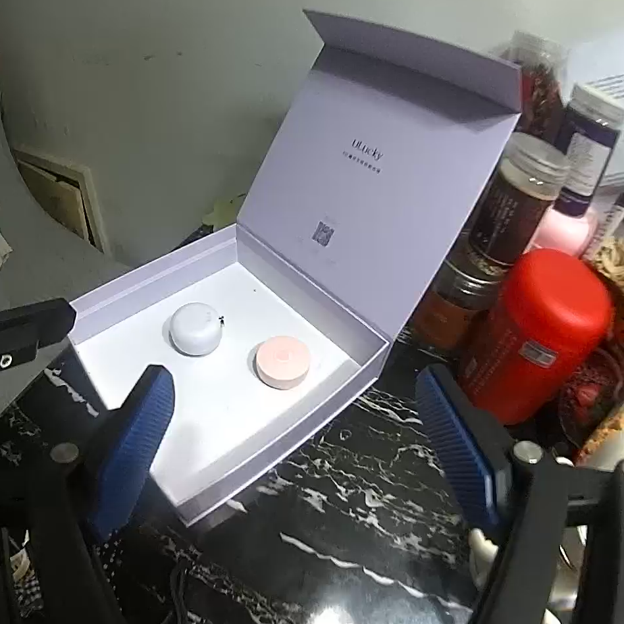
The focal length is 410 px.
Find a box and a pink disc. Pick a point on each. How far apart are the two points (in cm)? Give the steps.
Box: pixel (391, 137), depth ≈ 35.0 cm
Pink disc: pixel (282, 360), depth ≈ 36.6 cm
Offset in the image plane ≈ 22.7 cm
Depth offset = 36.6 - 35.0 = 1.6 cm
Straight-line distance = √(offset in the image plane² + depth offset²) = √(22.7² + 1.6²) = 22.8 cm
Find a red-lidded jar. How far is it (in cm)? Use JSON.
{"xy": [552, 312], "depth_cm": 25.9}
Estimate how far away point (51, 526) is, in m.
0.050
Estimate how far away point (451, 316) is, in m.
0.371
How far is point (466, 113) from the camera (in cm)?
30.9
